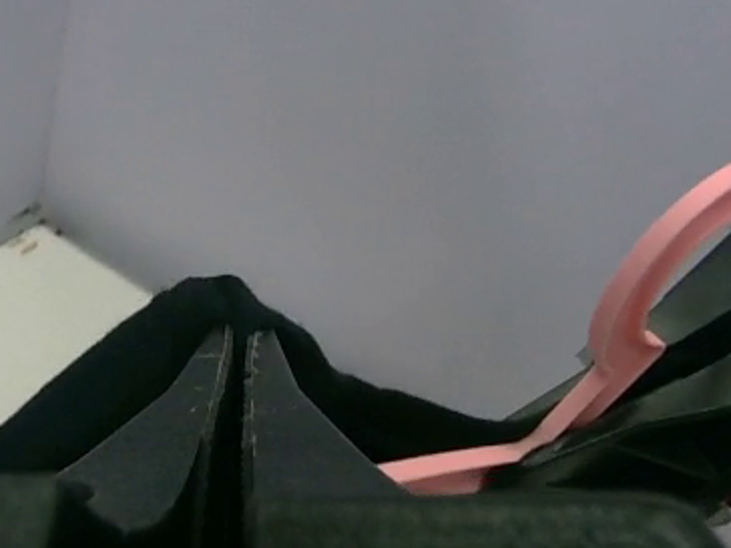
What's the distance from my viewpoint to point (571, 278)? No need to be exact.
0.80 m

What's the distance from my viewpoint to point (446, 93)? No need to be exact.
0.77 m

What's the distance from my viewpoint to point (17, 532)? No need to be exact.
0.03 m

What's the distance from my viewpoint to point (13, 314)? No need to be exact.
0.86 m

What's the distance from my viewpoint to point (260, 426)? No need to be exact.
0.09 m

